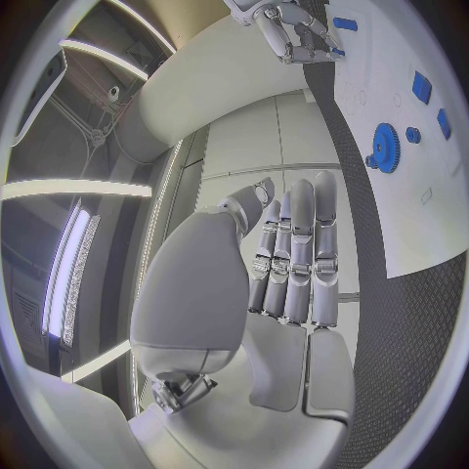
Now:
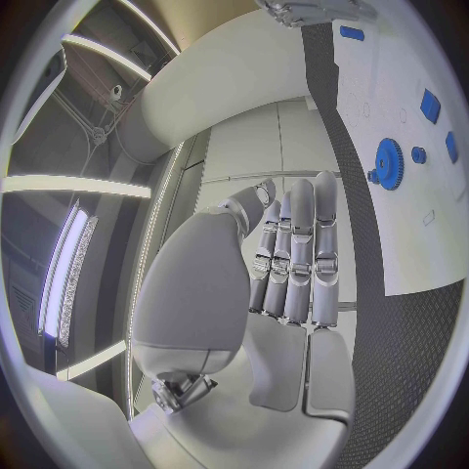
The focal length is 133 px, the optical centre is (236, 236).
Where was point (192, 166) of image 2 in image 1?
[192, 164]
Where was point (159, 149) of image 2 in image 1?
[158, 147]
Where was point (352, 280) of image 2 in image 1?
[354, 271]
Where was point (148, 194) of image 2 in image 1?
[148, 193]
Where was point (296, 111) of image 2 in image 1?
[294, 105]
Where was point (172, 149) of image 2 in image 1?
[171, 148]
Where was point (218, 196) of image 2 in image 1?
[217, 194]
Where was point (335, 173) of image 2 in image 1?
[335, 165]
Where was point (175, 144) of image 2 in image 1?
[174, 142]
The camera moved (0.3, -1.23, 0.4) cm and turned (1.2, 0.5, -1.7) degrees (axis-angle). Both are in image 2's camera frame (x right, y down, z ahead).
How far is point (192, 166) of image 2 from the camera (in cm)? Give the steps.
In image 1: (192, 164)
Lens distortion: too large to triangulate
Depth by eye ~ 185.8 cm
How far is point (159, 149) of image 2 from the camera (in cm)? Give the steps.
In image 1: (158, 147)
Lens distortion: too large to triangulate
Depth by eye ~ 145.5 cm
